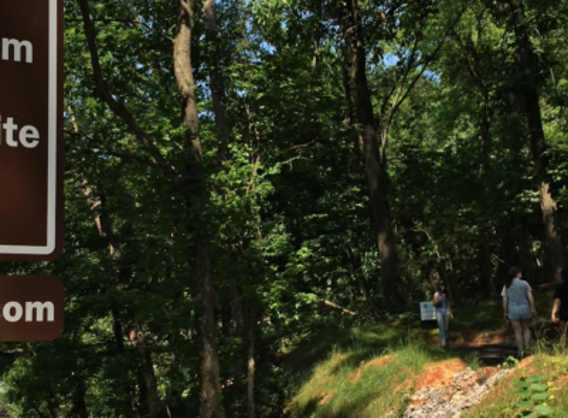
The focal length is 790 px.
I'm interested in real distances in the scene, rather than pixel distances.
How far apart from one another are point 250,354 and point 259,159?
5.35 metres

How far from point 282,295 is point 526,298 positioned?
556cm

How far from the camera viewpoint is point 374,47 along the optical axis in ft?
75.3

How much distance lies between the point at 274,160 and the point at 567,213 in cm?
1356

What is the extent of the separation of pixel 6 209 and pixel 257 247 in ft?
41.1

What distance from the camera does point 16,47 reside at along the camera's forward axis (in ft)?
7.05

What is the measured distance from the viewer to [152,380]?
19.4 m

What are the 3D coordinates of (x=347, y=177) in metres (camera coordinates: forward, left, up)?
(26.46, -2.15, 1.04)

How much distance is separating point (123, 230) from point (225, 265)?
508 cm

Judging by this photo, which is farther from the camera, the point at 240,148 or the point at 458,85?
the point at 458,85

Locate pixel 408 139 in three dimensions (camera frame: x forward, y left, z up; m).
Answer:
(34.30, -5.43, 3.01)

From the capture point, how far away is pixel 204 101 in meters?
18.5

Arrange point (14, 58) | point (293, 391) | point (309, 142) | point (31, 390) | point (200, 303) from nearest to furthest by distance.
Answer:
point (14, 58)
point (200, 303)
point (293, 391)
point (31, 390)
point (309, 142)

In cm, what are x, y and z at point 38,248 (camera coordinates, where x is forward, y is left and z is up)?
(208, 65, -11)

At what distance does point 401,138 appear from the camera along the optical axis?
33801mm

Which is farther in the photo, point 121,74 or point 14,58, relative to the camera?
point 121,74

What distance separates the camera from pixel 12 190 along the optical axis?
6.79 ft

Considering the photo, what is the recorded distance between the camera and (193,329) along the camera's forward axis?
15163 millimetres

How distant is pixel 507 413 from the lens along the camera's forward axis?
7916 mm

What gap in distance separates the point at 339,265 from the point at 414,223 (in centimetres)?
305

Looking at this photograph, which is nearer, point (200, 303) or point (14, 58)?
point (14, 58)

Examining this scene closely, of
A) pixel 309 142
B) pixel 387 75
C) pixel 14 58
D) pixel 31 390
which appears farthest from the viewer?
pixel 387 75

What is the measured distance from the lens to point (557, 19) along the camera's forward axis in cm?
2509
